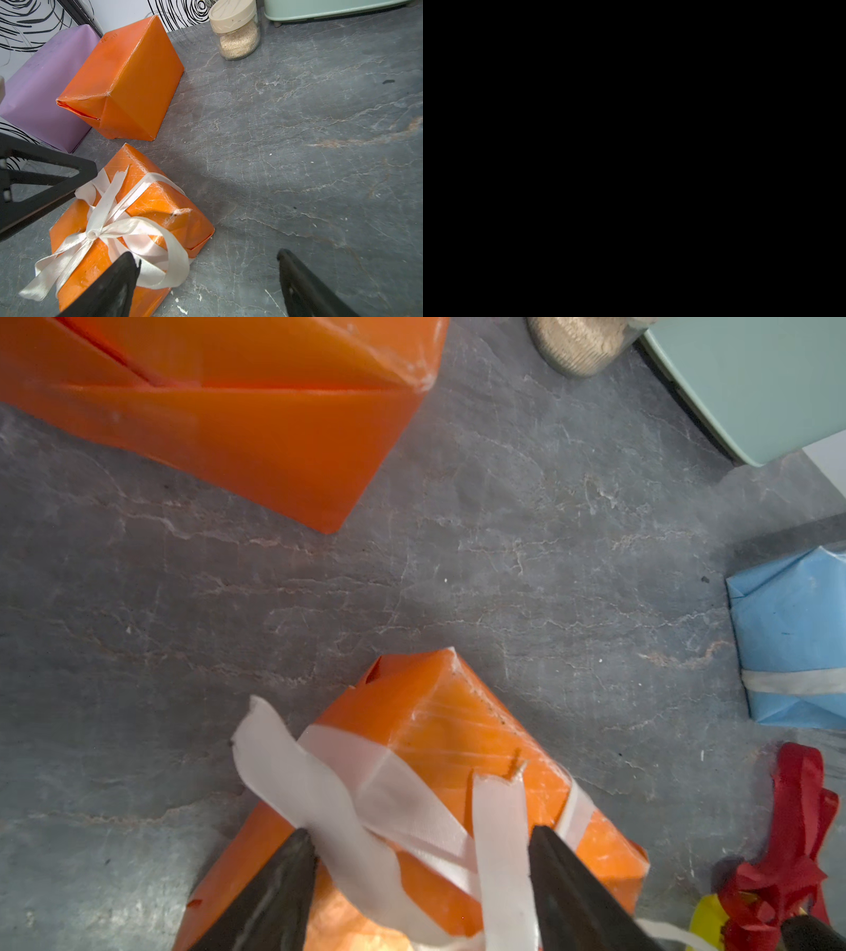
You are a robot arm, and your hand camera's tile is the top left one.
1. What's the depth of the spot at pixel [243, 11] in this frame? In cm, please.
The depth is 28 cm.
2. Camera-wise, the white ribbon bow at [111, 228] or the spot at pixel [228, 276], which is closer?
It's the white ribbon bow at [111, 228].
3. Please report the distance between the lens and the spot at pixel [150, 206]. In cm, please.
I'd estimate 16 cm.
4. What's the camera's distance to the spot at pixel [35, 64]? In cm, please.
Somewhere near 37 cm.
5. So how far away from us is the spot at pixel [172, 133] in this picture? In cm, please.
Roughly 31 cm from the viewpoint.
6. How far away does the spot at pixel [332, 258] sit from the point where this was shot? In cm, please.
Maybe 17 cm.
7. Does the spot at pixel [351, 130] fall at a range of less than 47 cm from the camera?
yes
